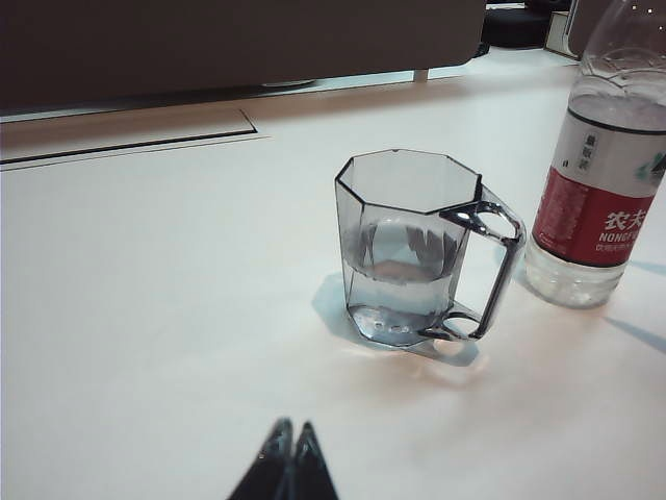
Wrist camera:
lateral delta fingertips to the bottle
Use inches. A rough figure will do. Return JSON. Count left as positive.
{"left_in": -6}
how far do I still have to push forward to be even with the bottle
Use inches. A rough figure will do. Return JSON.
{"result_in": 8}
